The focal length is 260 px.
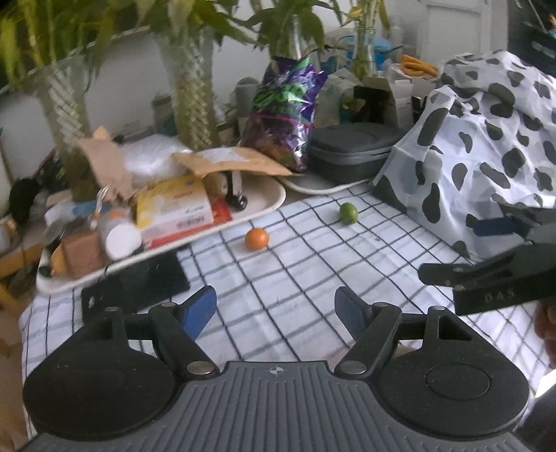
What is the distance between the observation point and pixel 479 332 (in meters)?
0.208

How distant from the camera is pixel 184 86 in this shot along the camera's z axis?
36.6cm

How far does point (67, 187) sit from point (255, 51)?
79.9 cm

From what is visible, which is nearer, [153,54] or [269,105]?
[269,105]

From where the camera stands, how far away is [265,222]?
0.369m

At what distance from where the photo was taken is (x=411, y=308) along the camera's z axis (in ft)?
0.811

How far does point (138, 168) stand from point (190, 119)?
12.3cm

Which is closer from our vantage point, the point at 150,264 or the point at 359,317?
the point at 359,317

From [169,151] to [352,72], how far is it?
0.499 meters

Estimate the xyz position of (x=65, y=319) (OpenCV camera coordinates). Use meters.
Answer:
(-0.267, 0.111, 0.231)

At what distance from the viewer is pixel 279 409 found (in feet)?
0.153

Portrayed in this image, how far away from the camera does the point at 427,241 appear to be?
1.078ft

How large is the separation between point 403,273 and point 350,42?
976 mm

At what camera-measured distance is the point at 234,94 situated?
733mm

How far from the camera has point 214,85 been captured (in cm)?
81.6

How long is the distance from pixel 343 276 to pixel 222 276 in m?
0.142

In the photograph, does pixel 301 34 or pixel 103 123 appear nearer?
pixel 301 34

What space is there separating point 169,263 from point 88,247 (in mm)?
116

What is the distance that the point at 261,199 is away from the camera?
40.6cm

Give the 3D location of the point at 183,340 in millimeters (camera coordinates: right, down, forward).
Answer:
(-29, 34, 73)

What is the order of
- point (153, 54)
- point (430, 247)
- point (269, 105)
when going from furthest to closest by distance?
point (153, 54) → point (269, 105) → point (430, 247)

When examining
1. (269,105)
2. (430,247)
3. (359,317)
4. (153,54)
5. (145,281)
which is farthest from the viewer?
(153,54)

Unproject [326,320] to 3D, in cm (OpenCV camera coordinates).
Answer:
(5.1, 9.0, 24.9)
